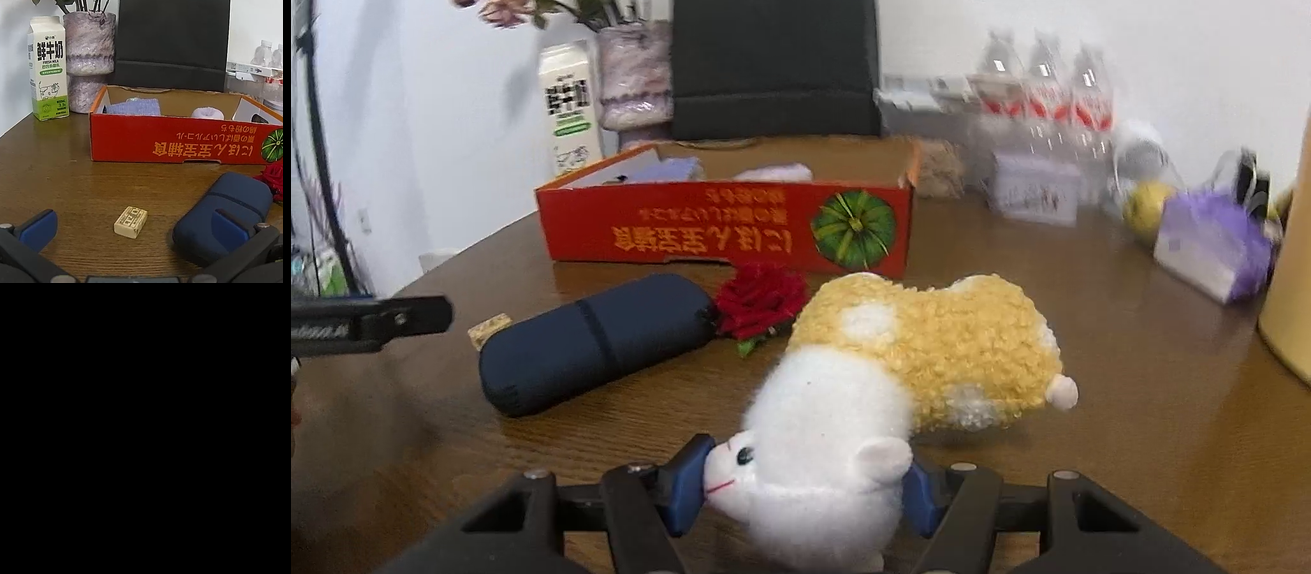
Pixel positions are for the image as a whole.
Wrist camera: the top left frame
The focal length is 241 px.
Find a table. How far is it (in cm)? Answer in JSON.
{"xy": [39, 169], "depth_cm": 31.7}
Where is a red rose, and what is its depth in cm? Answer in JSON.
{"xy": [279, 181], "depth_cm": 25.7}
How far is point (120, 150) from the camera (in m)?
0.334
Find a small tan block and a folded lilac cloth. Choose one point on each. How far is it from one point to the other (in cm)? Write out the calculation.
Small tan block: at (131, 223), depth ≈ 21.3 cm
Folded lilac cloth: at (135, 107), depth ≈ 42.8 cm
Difference in the image plane ≈ 14.5 cm
Depth difference = 42.8 - 21.3 = 21.5 cm
Straight-line distance = √(difference in the image plane² + depth difference²) = √(14.5² + 21.5²) = 25.9 cm
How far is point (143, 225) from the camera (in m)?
0.228
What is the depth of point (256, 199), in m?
0.223
